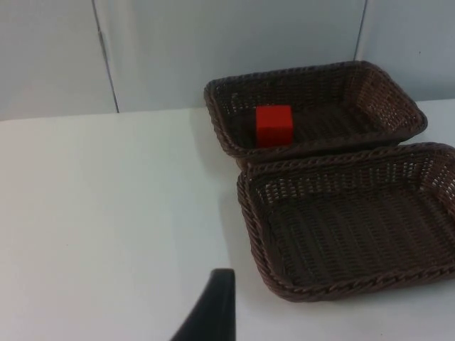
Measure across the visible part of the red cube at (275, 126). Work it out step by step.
Physical size ≈ 5.0 cm
Endpoints: (256, 126), (292, 126)
Size in the image = 292 - 256 = 36 px
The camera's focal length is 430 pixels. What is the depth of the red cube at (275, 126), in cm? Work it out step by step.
Depth = focal length × physical size / size in the image = 430 × 5.0 / 36 = 59.7 cm
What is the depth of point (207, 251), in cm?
53.1
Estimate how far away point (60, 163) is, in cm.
64.8
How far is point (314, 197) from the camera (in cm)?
57.2
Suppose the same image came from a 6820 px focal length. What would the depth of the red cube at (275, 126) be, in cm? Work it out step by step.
Depth = focal length × physical size / size in the image = 6820 × 5.0 / 36 = 947.2 cm
